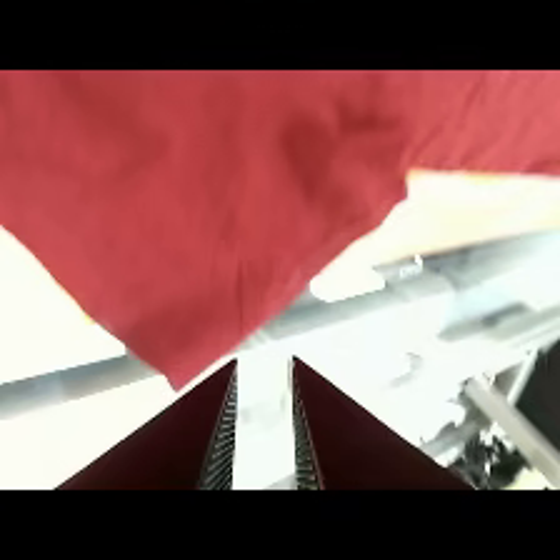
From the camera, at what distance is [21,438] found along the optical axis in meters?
0.293

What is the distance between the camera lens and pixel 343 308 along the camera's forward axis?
42.6cm

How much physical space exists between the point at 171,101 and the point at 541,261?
46.7 cm

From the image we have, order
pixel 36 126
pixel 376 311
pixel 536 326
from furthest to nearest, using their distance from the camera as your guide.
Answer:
1. pixel 536 326
2. pixel 376 311
3. pixel 36 126

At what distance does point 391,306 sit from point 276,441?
0.133 m

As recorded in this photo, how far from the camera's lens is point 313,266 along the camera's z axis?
357 mm

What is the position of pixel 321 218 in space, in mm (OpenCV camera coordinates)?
(34, -40, 341)

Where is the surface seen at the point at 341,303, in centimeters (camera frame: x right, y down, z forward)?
(5.7, 1.0, 42.6)

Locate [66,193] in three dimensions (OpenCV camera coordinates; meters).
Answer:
(-0.078, -0.038, 0.239)

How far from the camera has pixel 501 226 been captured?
1.654 feet

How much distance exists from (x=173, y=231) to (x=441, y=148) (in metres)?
0.191

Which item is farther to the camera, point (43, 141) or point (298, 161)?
point (298, 161)

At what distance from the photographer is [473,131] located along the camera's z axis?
38.8 centimetres

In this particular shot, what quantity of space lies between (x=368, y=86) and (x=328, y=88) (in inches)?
1.11

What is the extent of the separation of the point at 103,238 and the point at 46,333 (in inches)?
2.05

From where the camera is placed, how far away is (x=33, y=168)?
22.6 centimetres

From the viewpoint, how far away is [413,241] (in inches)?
17.22

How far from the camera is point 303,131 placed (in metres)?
0.301

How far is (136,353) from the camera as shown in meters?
0.304

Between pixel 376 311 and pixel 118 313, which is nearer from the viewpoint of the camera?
pixel 118 313

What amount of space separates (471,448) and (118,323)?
52.8 centimetres

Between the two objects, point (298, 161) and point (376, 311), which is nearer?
point (298, 161)

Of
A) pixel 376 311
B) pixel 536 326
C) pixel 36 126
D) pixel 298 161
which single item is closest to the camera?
pixel 36 126
